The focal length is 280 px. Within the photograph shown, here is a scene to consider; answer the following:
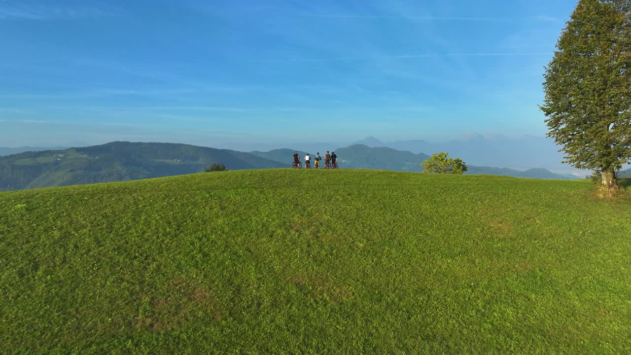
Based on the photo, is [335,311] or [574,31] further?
[574,31]

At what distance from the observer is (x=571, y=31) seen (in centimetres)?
2566

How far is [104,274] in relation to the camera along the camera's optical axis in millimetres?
14078

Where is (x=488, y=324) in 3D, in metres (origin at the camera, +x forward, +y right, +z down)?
(11.52, 7.19, 6.10)

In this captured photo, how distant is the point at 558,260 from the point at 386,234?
9709 millimetres

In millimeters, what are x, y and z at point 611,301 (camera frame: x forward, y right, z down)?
(12648, 13524, 5664)

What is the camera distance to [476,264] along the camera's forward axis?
1575cm

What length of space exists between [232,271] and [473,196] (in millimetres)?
22420

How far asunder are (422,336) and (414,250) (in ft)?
21.3

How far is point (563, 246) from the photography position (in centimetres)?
1758

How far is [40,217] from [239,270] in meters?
15.4

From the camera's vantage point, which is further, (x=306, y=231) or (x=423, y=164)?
(x=423, y=164)

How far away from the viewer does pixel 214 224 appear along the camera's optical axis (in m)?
19.2

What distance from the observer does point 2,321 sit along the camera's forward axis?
1117 cm

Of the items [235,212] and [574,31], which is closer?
[235,212]

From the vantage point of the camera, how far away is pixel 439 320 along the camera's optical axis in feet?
38.4

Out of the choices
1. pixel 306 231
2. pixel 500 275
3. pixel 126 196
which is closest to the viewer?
pixel 500 275

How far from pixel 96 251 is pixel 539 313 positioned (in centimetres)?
2258

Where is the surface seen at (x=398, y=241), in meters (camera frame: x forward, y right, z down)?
(17.84, 5.32, 4.11)

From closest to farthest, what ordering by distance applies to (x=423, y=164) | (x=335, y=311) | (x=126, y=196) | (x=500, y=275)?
(x=335, y=311), (x=500, y=275), (x=126, y=196), (x=423, y=164)

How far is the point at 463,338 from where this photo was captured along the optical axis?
35.4 ft

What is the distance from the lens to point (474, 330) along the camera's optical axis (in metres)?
11.2

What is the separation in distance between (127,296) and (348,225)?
13238 mm
